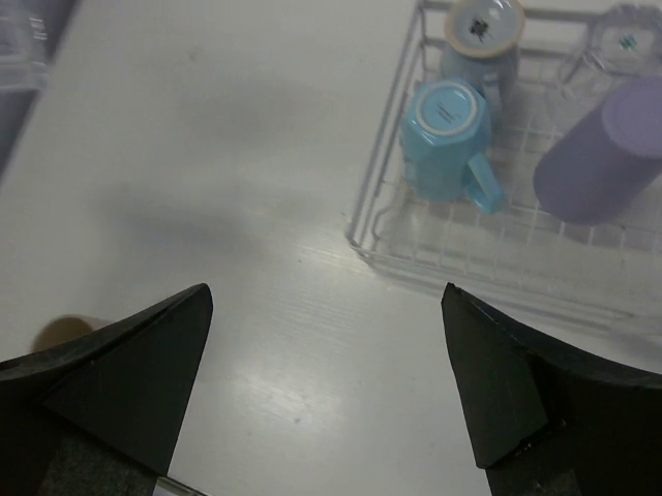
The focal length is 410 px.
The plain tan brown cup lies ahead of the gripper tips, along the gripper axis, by 4 in.
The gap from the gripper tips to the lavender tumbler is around 11 in.
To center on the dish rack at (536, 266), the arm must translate right.
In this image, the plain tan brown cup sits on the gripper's left.
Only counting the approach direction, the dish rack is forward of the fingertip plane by 7 in.
